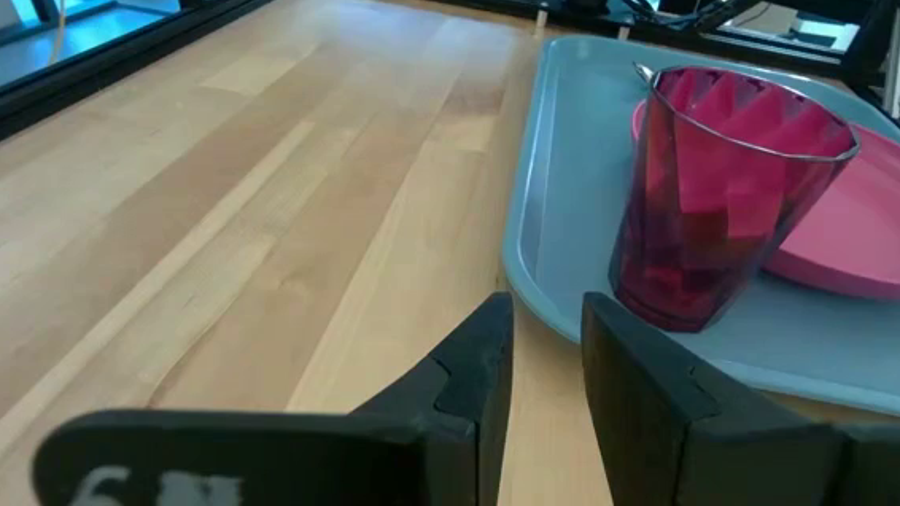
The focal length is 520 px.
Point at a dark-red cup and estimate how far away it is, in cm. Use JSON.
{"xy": [744, 148], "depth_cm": 20.2}
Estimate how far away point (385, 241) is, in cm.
30.4
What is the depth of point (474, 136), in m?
0.423
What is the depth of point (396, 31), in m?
0.589
